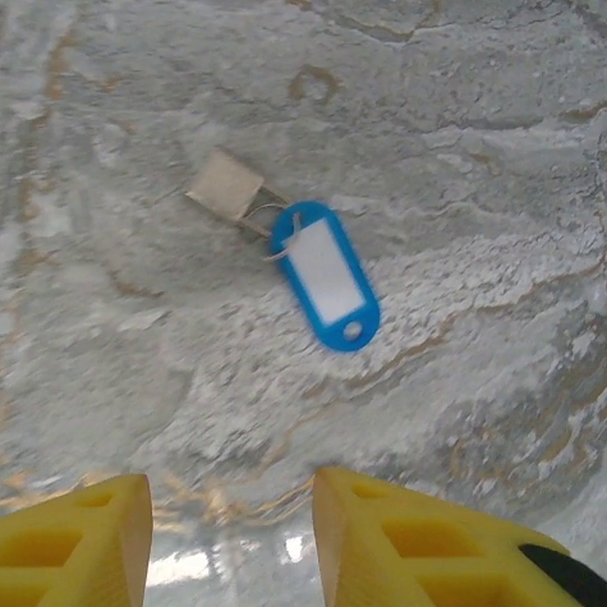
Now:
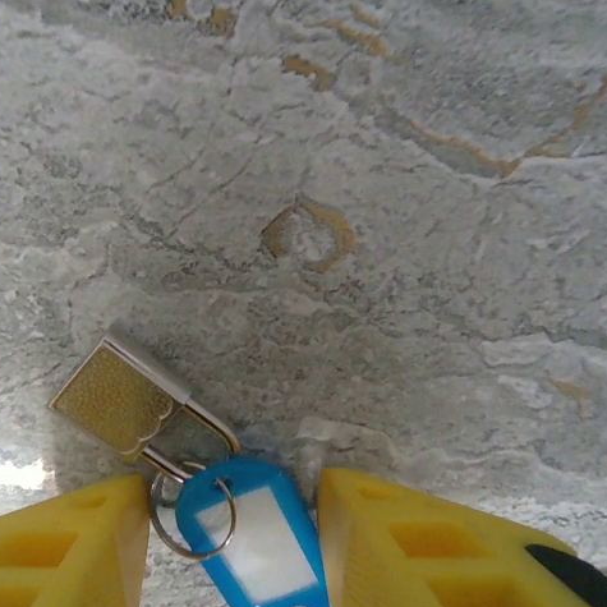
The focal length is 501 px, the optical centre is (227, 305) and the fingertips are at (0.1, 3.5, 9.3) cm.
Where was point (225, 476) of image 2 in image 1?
[298, 212]
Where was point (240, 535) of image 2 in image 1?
[308, 258]
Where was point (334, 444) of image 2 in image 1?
[352, 212]
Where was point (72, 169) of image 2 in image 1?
[185, 66]
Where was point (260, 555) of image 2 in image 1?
[323, 280]
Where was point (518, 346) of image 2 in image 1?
[442, 135]
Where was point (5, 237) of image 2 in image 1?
[153, 107]
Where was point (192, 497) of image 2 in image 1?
[279, 229]
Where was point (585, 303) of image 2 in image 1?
[471, 104]
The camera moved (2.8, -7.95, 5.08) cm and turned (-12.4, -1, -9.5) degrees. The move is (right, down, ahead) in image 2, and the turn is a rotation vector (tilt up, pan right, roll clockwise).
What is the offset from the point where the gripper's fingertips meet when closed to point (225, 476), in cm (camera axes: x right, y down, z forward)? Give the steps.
Match in image 1: (298, 212)
Lens distortion: small
With the camera's turn undone = (298, 212) rotated by (12.4, 1, 9.5) degrees = (337, 108)
Shift in y = 108 - 476 = -368 px
Pixels from centre = 108 - 305 = -197 px
Depth = (focal length * move down - pixels from centre * move ahead) / shift = (501 * (-7.95) - (-197) * 5.08) / (-368) = (-3982.95 - (-1000.76)) / (-368) = -2982.19 / (-368) = 8.1 cm
Right of the camera = (x - centre x) * depth / focal length = (225 - 227) * 8.1 / 501 = 0.0 cm
Down from the camera = (y - centre y) * depth / focal length = (476 - 305) * 8.1 / 501 = 2.8 cm
Offset = (right, down, depth) - fingertips = (0.0, 2.8, 8.1) - (0.1, 3.5, 9.3) = (-0.1, -0.7, -1.2) cm
Between the fingers? maybe
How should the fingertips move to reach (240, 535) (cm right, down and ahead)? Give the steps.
Match in image 1: (308, 258)
Lens distortion: small
With the camera's turn undone = (308, 258) rotated by (12.4, 1, 9.5) degrees = (337, 161)
Shift in y = 161 - 535 = -374 px
Pixels from centre = 161 - 305 = -144 px
Depth = (focal length * move down - pixels from centre * move ahead) / shift = (501 * (-7.95) - (-144) * 5.08) / (-374) = (-3982.95 - (-731.52)) / (-374) = -3251.43 / (-374) = 8.7 cm
Right of the camera = (x - centre x) * depth / focal length = (240 - 227) * 8.7 / 501 = 0.2 cm
Down from the camera = (y - centre y) * depth / focal length = (535 - 305) * 8.7 / 501 = 4.0 cm
Offset = (right, down, depth) - fingertips = (0.2, 4.0, 8.7) - (0.1, 3.5, 9.3) = (0.1, 0.5, -0.6) cm
Between the fingers? yes
